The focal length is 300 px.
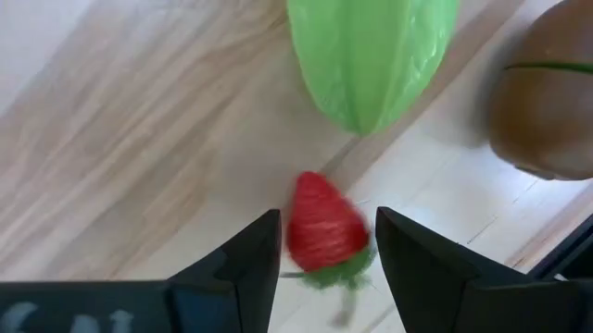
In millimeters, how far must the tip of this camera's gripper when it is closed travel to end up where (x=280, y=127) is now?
39

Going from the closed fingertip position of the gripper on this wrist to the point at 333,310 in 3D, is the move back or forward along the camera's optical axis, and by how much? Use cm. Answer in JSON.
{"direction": "forward", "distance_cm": 3.7}

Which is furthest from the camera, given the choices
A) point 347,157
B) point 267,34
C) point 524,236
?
point 524,236

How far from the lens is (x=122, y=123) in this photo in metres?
0.098

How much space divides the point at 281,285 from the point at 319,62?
3.82 inches

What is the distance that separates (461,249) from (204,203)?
0.282 feet

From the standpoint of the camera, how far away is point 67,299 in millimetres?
35

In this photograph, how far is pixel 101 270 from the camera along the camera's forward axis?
112mm

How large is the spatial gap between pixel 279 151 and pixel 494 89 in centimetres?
9.2

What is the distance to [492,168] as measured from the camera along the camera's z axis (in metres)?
0.143

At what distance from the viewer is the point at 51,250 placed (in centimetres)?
10.5

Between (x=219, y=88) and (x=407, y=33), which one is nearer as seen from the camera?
(x=407, y=33)

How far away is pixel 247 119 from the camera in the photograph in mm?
108

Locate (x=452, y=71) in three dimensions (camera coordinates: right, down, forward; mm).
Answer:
(63, -40, 122)

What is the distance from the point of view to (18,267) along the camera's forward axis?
104 millimetres

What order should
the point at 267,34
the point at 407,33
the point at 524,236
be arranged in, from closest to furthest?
the point at 407,33 → the point at 267,34 → the point at 524,236

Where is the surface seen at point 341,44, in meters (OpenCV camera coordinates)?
(0.011, -0.033, 0.080)

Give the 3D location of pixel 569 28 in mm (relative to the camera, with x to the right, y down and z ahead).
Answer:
(85, -45, 94)

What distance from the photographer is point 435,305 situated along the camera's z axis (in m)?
0.068

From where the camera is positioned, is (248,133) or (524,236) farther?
(524,236)

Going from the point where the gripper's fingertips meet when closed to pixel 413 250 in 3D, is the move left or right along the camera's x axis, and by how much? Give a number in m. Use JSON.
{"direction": "right", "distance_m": 0.019}

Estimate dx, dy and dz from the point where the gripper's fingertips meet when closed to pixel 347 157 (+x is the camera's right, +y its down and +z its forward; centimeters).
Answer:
(1.0, -2.4, 1.3)

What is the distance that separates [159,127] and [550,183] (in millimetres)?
189

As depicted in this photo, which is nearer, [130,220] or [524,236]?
[130,220]

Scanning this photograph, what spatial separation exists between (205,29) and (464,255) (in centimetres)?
9.8

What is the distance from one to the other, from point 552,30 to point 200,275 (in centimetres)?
12.8

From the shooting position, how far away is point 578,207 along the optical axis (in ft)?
0.550
